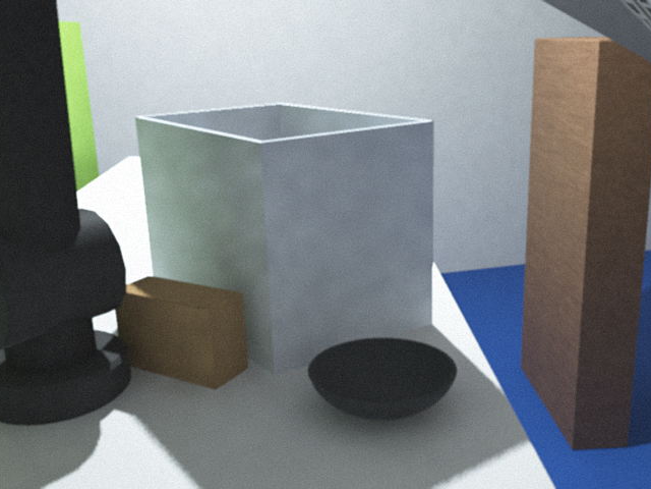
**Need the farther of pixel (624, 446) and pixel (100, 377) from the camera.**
pixel (624, 446)

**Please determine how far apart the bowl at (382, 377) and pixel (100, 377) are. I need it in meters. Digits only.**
0.248

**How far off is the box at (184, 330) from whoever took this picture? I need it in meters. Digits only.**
0.662

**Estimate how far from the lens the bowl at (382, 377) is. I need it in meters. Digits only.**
0.660

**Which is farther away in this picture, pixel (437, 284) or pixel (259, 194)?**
pixel (437, 284)

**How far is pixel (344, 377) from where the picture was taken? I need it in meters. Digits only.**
0.654

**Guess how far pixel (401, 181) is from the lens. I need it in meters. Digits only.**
0.721

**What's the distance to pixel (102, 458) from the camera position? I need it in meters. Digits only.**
0.561

